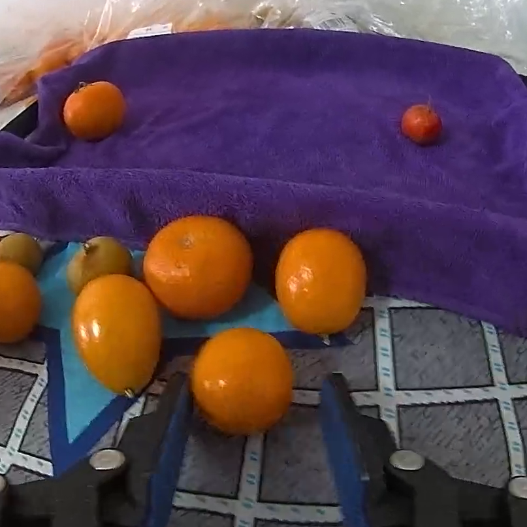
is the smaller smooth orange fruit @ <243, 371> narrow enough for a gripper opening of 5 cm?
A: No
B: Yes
B

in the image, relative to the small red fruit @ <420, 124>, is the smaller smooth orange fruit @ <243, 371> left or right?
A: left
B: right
A

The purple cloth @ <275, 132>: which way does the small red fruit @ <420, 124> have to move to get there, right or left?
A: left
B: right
A

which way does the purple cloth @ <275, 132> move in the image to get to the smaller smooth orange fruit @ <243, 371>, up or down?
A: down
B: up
A

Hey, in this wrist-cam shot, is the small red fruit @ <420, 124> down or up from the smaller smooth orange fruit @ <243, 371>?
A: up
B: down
A

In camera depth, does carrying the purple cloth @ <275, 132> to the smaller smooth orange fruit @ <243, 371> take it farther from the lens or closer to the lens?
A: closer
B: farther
A

